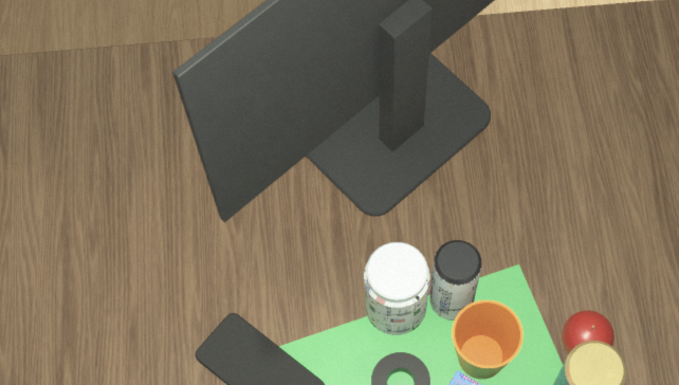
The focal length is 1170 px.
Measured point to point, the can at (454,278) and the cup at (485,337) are 14 cm apart.
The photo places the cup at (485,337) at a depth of 138 cm.
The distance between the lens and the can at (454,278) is 128 cm.
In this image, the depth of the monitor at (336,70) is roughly 125 cm.
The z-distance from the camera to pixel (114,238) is 146 cm.
